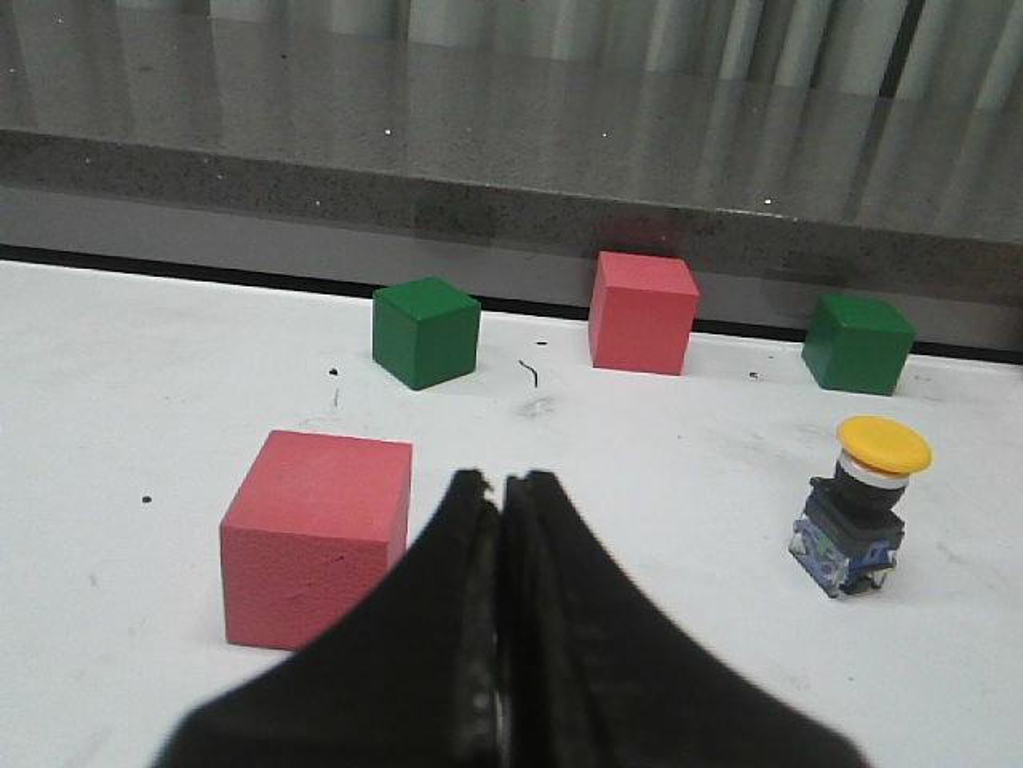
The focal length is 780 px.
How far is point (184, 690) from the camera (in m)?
0.280
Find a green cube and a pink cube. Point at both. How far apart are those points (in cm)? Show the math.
Green cube: at (424, 319), depth ≈ 45.4 cm
Pink cube: at (644, 295), depth ≈ 49.5 cm
Offset across the image ≈ 13.6 cm
Depth offset = 49.5 - 45.4 = 4.1 cm
Total distance = √(offset across the image² + depth offset²) = √(13.6² + 4.1²) = 14.2 cm
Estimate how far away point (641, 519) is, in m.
0.391
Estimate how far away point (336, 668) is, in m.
0.067
